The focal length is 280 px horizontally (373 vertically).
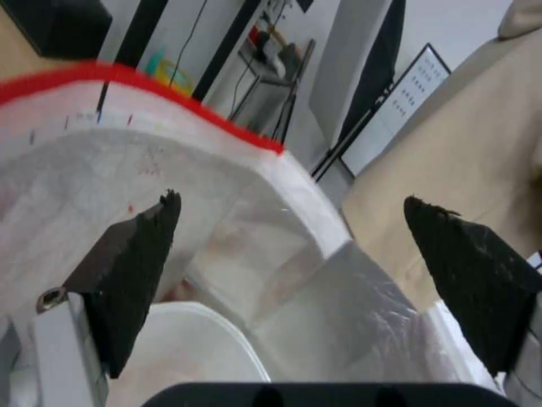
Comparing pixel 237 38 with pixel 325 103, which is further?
pixel 325 103

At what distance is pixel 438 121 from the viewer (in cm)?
62.0

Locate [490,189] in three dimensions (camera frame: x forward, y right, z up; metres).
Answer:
(0.559, 0.452, 0.020)

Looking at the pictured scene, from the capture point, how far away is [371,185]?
2.233 feet

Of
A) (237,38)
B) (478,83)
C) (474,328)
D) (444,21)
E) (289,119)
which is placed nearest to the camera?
(474,328)

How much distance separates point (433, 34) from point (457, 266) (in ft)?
8.208

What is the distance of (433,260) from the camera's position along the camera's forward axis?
0.356 feet

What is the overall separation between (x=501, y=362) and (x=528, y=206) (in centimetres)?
65.6

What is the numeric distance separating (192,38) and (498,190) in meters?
1.020

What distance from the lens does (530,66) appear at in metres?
0.573

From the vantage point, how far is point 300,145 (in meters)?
2.656

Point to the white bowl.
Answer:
[192, 351]

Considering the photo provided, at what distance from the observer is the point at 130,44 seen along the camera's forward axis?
0.782 m

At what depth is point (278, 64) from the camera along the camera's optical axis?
6.402 feet

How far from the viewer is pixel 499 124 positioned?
22.23 inches

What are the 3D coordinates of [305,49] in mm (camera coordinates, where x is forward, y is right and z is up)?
(2355, 297, 987)

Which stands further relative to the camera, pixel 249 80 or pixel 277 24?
pixel 277 24

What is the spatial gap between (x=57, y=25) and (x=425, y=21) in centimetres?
236.4
